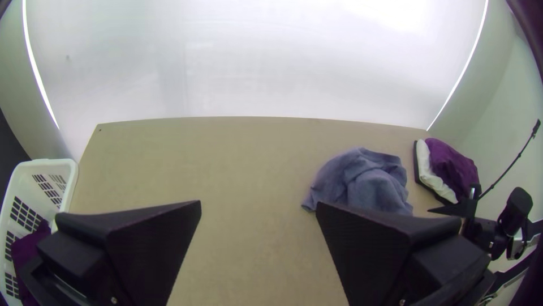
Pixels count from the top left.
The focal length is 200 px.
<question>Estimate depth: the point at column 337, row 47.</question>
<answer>Approx. 46.6 centimetres</answer>
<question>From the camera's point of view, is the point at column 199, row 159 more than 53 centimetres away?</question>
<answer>No</answer>
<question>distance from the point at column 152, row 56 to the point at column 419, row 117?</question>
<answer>Approx. 117.2 centimetres</answer>
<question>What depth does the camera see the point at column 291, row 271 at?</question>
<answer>Approx. 26.0 centimetres</answer>
